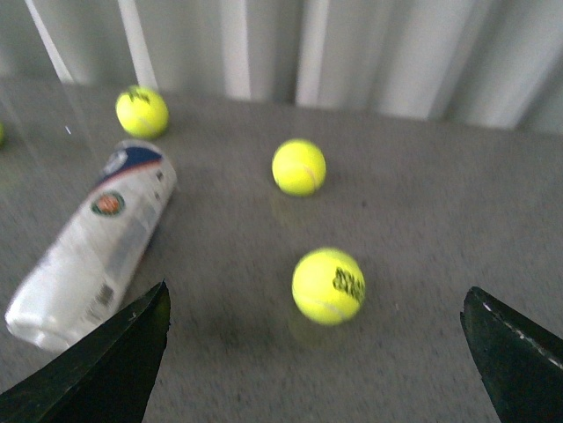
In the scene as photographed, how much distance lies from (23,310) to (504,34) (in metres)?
0.699

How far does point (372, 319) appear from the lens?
347 millimetres

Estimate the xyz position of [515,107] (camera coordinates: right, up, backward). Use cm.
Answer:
(39.7, 18.4, -58.8)

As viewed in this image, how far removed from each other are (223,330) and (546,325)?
0.326m

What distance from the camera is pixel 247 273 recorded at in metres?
0.376

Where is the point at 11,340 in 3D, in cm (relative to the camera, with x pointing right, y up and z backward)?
(-24.4, -11.3, -31.3)

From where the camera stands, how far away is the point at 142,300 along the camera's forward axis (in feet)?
0.289

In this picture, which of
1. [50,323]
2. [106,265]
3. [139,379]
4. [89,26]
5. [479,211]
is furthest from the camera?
[89,26]

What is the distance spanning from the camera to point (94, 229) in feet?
1.026

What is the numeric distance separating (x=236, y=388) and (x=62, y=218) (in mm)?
287

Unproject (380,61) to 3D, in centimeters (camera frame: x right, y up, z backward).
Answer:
(16.6, 26.0, -58.7)

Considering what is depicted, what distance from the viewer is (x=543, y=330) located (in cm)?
7.9

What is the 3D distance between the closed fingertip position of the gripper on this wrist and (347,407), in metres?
0.241

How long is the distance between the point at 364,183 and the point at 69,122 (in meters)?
0.461

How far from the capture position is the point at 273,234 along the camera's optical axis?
413 millimetres

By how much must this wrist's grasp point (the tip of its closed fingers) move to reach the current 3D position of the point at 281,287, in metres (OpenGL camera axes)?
(-0.009, -0.052, -0.265)

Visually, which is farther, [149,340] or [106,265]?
[106,265]

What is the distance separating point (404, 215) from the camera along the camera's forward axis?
44.8 cm

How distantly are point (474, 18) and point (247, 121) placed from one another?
14.53 inches

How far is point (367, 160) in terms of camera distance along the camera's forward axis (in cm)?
52.0

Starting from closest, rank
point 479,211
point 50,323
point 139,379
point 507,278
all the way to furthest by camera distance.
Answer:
point 139,379 < point 50,323 < point 507,278 < point 479,211

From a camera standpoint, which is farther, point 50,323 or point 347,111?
point 347,111

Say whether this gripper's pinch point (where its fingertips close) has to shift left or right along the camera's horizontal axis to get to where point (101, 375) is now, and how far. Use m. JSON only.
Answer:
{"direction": "left", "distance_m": 0.043}

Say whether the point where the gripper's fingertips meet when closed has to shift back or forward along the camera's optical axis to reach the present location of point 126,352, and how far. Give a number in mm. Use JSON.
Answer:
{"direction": "back", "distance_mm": 24}

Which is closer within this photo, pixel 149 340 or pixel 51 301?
pixel 149 340

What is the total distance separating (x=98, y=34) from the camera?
1.915 feet
